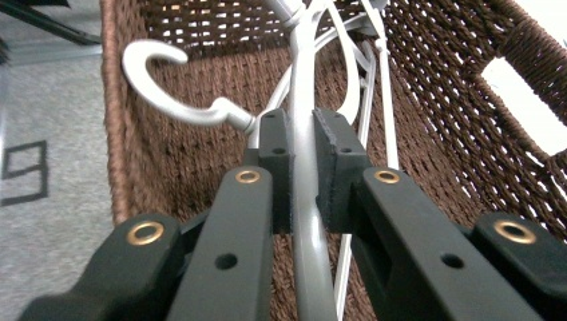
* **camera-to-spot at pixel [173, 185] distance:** 22 cm
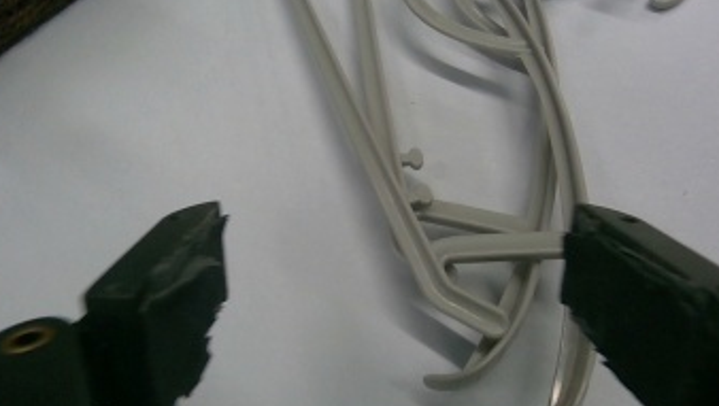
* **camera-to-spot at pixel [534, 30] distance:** 24 cm
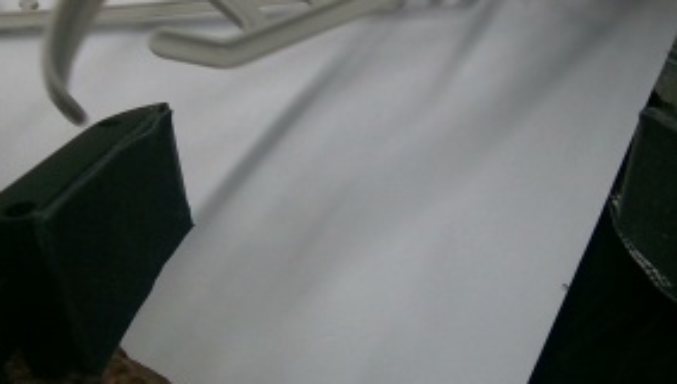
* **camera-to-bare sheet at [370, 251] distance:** 25 cm
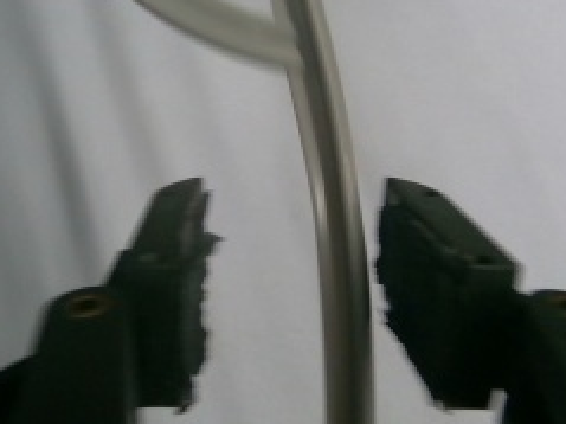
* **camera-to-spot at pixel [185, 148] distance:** 26 cm
